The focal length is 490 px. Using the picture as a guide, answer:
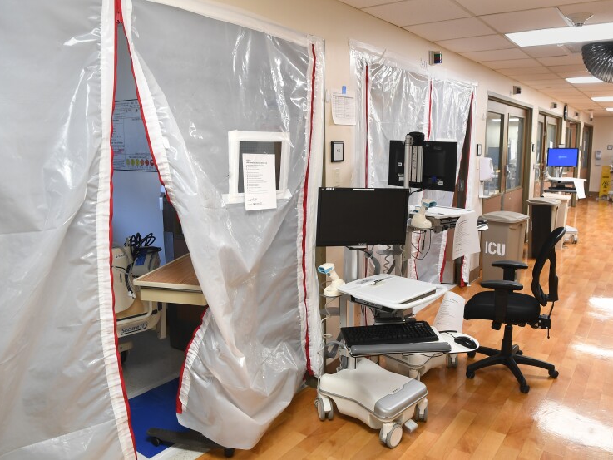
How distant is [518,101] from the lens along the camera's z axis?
648 cm

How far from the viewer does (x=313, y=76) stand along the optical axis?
2.73m

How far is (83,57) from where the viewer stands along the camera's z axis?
65.9 inches

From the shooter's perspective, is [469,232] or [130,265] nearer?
[130,265]

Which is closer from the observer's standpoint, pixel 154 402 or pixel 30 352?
pixel 30 352

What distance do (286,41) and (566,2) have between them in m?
1.88

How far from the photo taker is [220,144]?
2.19m

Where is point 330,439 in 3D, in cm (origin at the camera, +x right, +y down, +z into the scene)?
(12, 107, 249)

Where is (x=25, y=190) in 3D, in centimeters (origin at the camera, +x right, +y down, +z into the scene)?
(-89, -13, 156)

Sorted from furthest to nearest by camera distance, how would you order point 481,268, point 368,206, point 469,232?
point 481,268, point 469,232, point 368,206

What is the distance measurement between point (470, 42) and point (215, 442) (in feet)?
12.1

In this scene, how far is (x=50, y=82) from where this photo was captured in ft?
5.24

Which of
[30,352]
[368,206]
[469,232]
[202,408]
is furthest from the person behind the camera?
[469,232]

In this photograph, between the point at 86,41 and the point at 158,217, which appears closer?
the point at 86,41

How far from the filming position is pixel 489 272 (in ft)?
16.9

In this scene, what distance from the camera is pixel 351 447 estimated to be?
2.42m

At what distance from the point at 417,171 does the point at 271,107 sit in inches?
47.6

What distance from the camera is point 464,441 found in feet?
8.06

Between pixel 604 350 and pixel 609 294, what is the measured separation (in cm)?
154

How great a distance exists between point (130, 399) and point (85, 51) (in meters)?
2.00

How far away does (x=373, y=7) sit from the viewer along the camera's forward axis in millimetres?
3118

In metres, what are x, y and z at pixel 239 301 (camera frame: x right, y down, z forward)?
(-0.32, 0.34, 2.32)

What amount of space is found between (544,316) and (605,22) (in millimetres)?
2295
